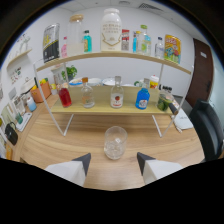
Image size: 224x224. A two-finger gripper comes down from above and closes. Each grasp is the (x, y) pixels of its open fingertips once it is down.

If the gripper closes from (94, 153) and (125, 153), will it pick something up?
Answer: No

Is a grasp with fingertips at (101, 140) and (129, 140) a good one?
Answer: Yes

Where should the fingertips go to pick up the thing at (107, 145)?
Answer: [[101, 139], [129, 141]]

